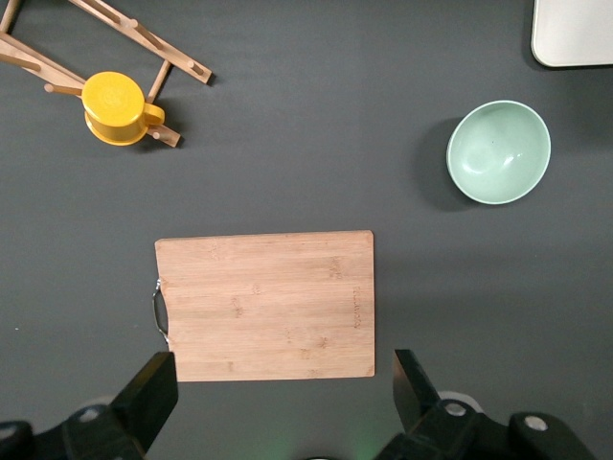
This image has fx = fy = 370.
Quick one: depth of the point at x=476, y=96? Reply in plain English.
The point at x=476, y=96 lies at roughly 20.8 inches from the camera.
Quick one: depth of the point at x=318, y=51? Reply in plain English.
The point at x=318, y=51 lies at roughly 20.5 inches from the camera.
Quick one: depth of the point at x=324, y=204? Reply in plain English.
The point at x=324, y=204 lies at roughly 22.1 inches from the camera.
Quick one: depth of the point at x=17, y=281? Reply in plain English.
The point at x=17, y=281 lies at roughly 23.4 inches from the camera.
